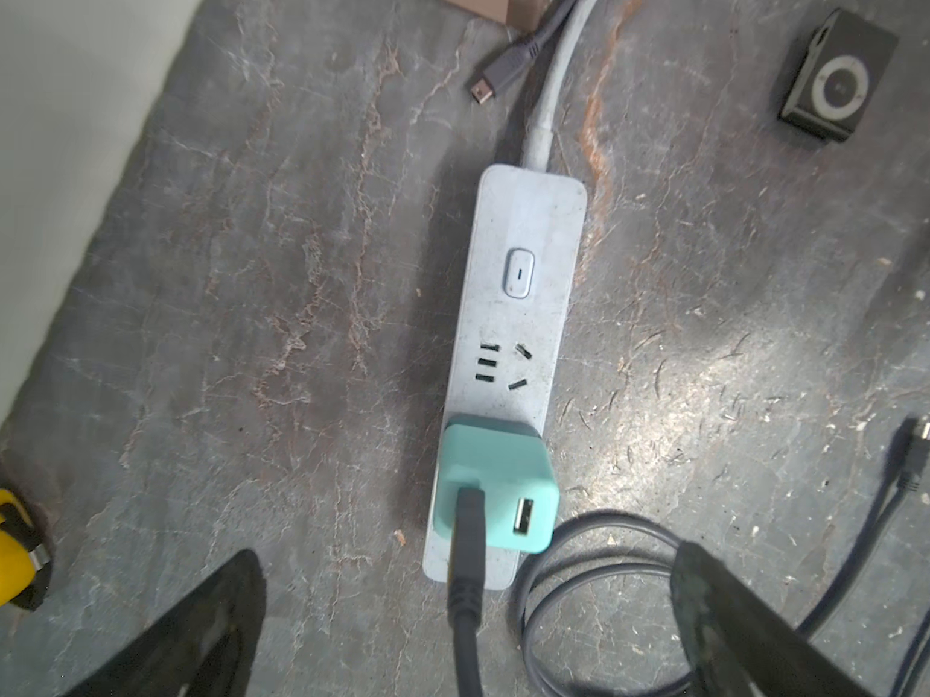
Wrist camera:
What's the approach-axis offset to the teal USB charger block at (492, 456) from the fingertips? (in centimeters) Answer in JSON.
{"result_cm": 4.8}
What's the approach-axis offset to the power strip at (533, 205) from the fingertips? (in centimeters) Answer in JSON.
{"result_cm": 10.5}
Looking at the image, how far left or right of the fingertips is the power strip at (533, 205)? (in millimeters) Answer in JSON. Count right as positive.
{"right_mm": 27}
